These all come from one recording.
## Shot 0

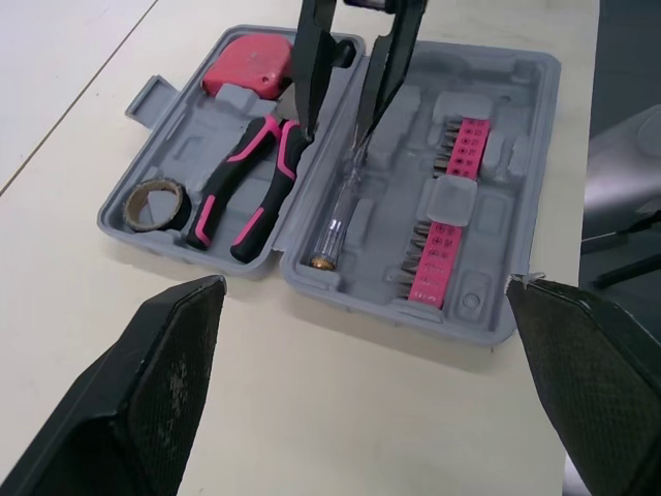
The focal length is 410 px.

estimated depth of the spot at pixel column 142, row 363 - 6 centimetres.
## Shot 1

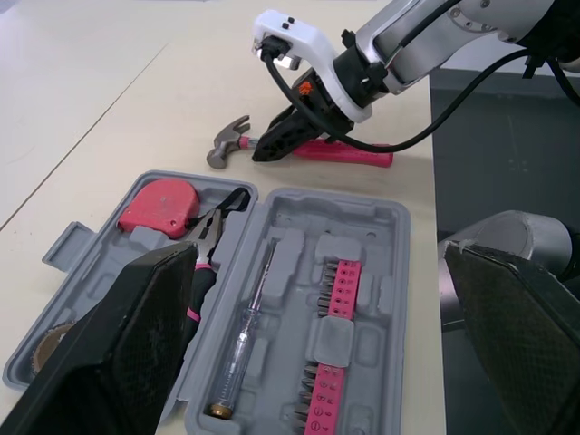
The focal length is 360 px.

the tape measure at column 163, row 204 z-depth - 30 centimetres.
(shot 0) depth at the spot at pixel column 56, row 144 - 31 centimetres.
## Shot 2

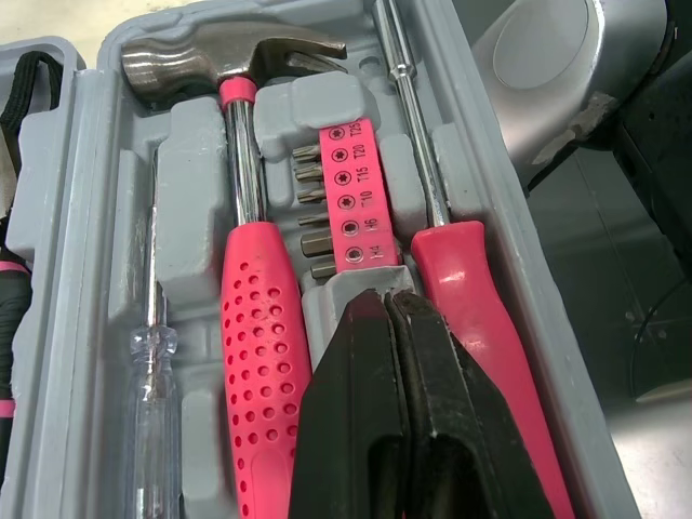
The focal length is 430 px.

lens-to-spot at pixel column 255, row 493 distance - 9 centimetres.
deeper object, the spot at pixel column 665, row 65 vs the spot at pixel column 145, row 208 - The spot at pixel column 665, row 65.
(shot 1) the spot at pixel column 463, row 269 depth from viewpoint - 9 centimetres.
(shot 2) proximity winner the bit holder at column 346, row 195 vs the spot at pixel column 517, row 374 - The spot at pixel column 517, row 374.
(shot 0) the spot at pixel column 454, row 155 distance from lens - 23 centimetres.
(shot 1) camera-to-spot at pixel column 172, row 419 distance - 21 centimetres.
